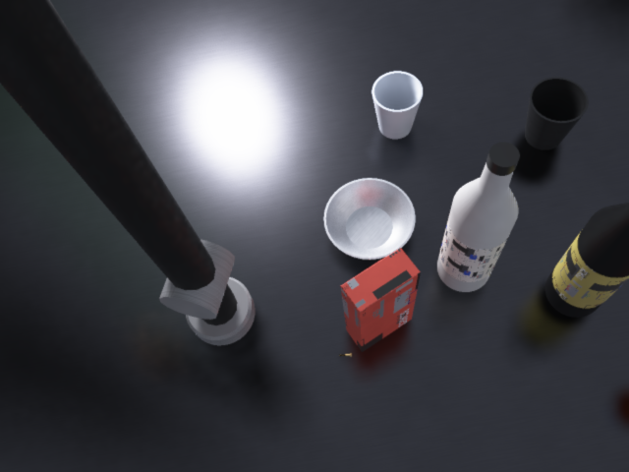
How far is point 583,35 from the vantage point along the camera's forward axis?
3.422 feet

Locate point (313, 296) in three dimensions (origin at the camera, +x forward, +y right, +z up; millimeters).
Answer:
(884, -2, -88)

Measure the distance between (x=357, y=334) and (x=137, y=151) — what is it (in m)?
0.408

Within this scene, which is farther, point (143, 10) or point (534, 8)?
point (143, 10)

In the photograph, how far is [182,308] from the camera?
74.7 cm

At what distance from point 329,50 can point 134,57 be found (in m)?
0.358

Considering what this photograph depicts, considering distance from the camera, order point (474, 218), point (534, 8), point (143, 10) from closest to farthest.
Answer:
point (474, 218) → point (534, 8) → point (143, 10)

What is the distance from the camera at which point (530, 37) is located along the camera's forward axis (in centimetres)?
105.1

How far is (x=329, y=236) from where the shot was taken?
882mm

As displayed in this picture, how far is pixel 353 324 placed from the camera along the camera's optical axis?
0.774 meters

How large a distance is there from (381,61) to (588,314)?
21.06 inches

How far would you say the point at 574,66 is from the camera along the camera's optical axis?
101.8 centimetres

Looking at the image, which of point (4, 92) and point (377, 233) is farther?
point (4, 92)

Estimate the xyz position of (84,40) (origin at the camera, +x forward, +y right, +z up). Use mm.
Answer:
(1138, -432, 366)

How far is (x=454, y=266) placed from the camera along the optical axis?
806mm

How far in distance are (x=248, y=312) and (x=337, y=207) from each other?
0.209 meters

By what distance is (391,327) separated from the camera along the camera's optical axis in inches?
32.63
